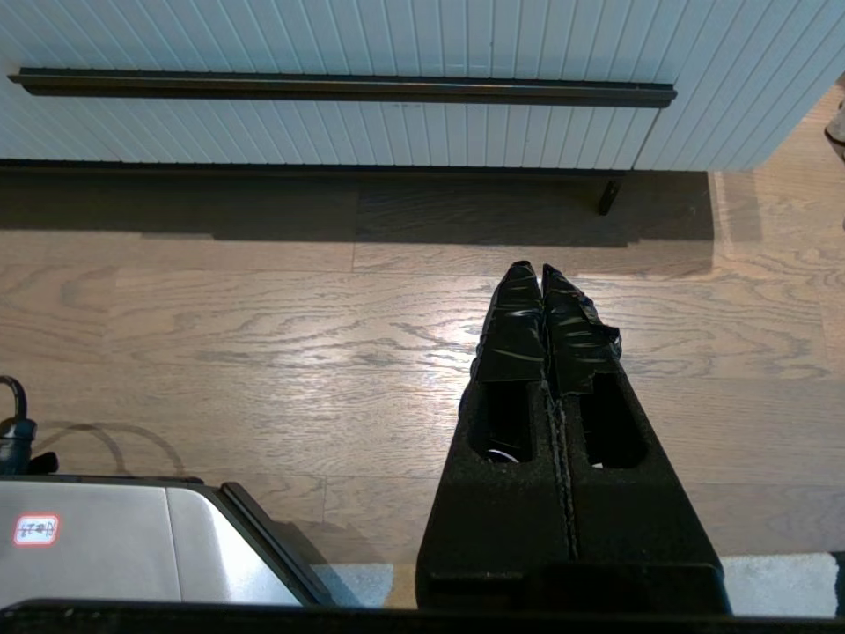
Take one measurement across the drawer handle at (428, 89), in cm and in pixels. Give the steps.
Real size ≈ 59.7 cm
Edge pixels: (11, 81), (675, 95)
Size in pixels = √((675 − 11)² + (95 − 81)²) = 664 px
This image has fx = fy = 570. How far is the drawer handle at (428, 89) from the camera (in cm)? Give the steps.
Depth = focal length × real size ÷ size in pixels = 570 × 59.7 ÷ 664 = 51.2 cm
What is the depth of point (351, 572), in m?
0.649
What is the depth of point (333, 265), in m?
0.754
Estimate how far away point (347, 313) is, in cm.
73.5
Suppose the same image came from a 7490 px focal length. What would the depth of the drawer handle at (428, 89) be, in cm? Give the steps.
Depth = focal length × real size ÷ size in pixels = 7490 × 59.7 ÷ 664 = 673.4 cm
